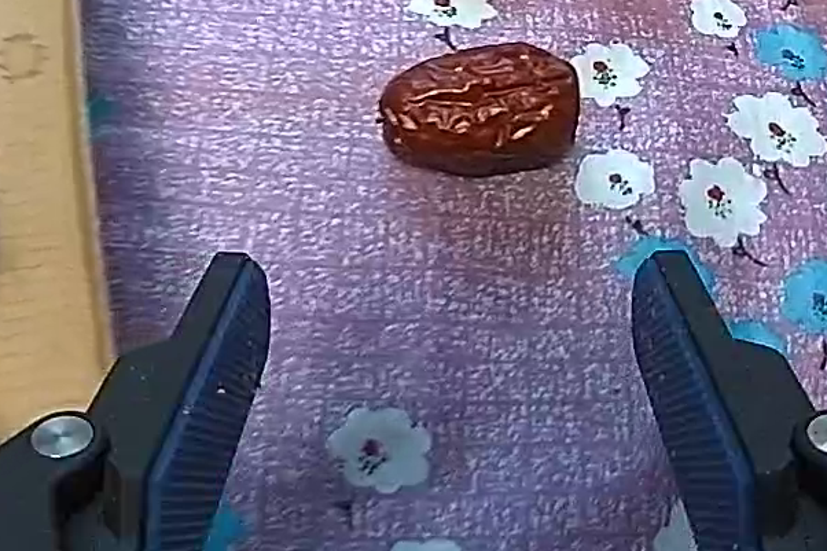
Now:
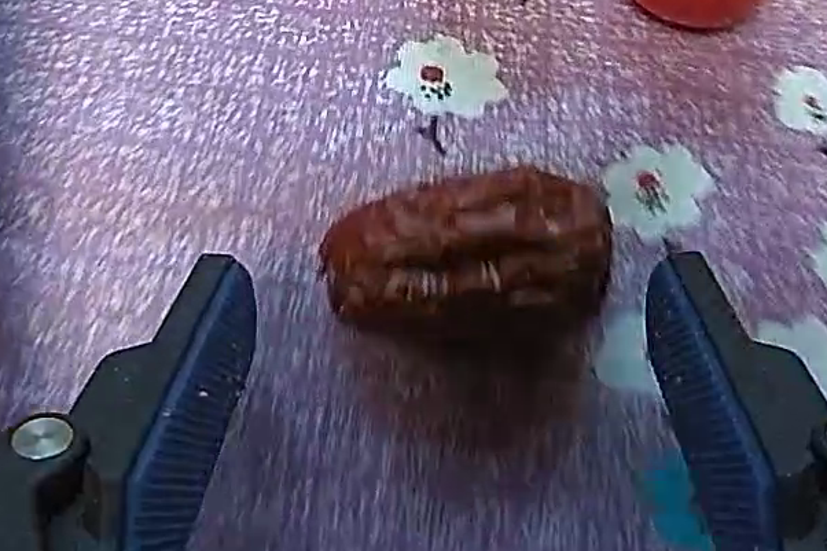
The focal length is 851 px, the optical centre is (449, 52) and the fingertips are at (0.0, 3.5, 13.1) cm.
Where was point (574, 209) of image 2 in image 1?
[553, 64]
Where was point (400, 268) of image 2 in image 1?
[438, 102]
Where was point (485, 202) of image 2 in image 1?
[493, 58]
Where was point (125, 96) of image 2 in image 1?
[219, 24]
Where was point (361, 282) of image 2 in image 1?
[412, 113]
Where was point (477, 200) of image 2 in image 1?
[487, 57]
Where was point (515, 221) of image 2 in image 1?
[514, 69]
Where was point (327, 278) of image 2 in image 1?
[384, 123]
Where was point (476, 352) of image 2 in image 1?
[489, 175]
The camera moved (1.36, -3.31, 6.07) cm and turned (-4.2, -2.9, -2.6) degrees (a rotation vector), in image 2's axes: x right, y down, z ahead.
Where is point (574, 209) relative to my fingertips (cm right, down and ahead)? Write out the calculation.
In image 1: (553, 64)
Lens distortion: small
Without the rotation = (553, 64) rotated by (4.2, 2.9, 2.6) degrees = (598, 7)
Disparity in y = 7 - 209 = -202 px
Pixels from centre = 7 - 52 = -45 px
Depth = (focal length * move down - pixels from centre * move ahead) / disparity = (851 * (-3.31) - (-45) * 6.07) / (-202) = (-2816.81 - (-273.15)) / (-202) = -2543.66 / (-202) = 12.6 cm
Right of the camera = (x - centre x) * depth / focal length = (574 - 449) * 12.6 / 851 = 1.9 cm
Down from the camera = (y - centre y) * depth / focal length = (209 - 52) * 12.6 / 851 = 2.3 cm
Offset = (right, down, depth) - fingertips = (1.9, 2.3, 12.6) - (0.0, 3.5, 13.1) = (1.9, -1.2, -0.5) cm
Between the fingers? maybe
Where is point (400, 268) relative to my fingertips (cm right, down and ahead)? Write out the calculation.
In image 1: (438, 102)
Lens distortion: small
Without the rotation = (438, 102) rotated by (4.2, 2.9, 2.6) degrees = (480, 40)
Disparity in y = 40 - 268 = -228 px
Pixels from centre = 40 - 52 = -12 px
Depth = (focal length * move down - pixels from centre * move ahead) / disparity = (851 * (-3.31) - (-12) * 6.07) / (-228) = (-2816.81 - (-72.84)) / (-228) = -2743.97 / (-228) = 12.0 cm
Right of the camera = (x - centre x) * depth / focal length = (400 - 449) * 12.0 / 851 = -0.7 cm
Down from the camera = (y - centre y) * depth / focal length = (268 - 52) * 12.0 / 851 = 3.0 cm
Offset = (right, down, depth) - fingertips = (-0.7, 3.0, 12.0) - (0.0, 3.5, 13.1) = (-0.7, -0.5, -1.1) cm
Between the fingers? yes
